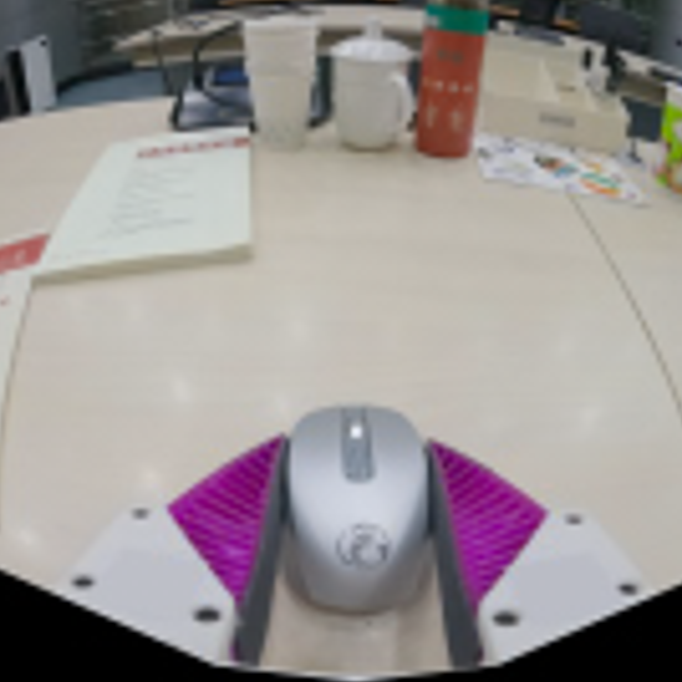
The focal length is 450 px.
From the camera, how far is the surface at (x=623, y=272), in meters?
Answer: 0.312 m
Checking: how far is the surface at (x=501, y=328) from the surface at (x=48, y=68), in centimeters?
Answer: 457.8 cm
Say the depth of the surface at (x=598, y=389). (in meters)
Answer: 0.234 m
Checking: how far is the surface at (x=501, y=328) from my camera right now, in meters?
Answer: 0.269 m
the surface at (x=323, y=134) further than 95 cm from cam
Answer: nope
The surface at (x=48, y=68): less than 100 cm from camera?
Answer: nope
